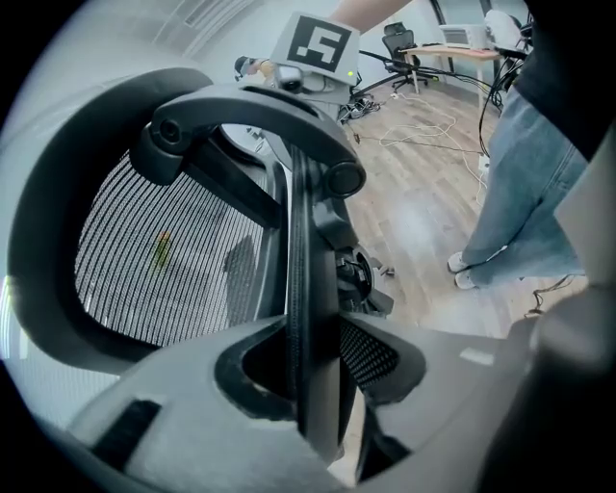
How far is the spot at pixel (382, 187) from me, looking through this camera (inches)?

45.7 in

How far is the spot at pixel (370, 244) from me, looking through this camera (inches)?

41.8 in

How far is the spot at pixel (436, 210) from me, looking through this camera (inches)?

32.8 in

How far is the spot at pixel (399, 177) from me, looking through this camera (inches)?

42.9 in

